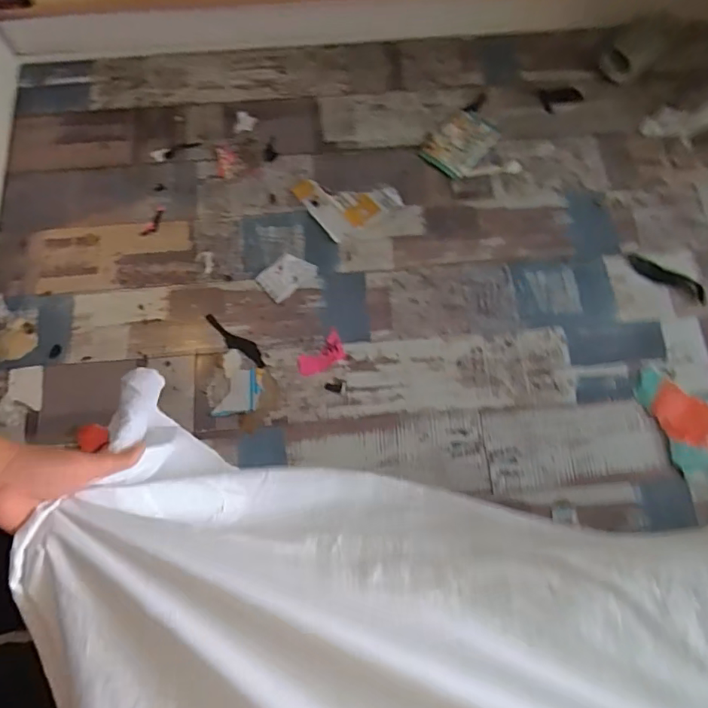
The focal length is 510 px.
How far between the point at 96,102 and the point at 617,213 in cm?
125.8

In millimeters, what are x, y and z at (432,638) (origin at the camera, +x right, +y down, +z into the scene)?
(70, 252, 448)

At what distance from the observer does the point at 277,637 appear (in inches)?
16.96

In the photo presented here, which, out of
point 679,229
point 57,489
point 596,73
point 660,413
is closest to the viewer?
point 57,489

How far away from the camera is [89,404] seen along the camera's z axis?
102.5cm

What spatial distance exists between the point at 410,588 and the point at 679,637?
0.242 meters

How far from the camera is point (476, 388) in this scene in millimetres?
1030

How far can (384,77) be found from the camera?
1.209 m

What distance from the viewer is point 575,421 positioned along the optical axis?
3.260 feet

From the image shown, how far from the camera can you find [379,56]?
4.023 ft

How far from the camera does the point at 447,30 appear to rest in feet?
4.408

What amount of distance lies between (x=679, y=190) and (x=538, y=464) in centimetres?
69.3

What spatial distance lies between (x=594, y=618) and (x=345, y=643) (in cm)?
23.2

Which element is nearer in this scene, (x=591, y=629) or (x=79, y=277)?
(x=591, y=629)

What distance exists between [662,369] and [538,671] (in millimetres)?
783

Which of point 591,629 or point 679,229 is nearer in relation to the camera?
point 591,629

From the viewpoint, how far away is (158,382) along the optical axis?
0.705 m

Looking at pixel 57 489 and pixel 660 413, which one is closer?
pixel 57 489

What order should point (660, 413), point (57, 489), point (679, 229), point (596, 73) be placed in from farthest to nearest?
point (596, 73), point (679, 229), point (660, 413), point (57, 489)

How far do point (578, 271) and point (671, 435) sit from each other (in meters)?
0.381

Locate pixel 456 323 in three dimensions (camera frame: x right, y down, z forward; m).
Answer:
(0.217, -0.064, 1.067)

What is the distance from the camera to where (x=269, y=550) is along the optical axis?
19.44 inches

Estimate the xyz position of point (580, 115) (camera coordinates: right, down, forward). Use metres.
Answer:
(0.541, -0.570, 1.208)
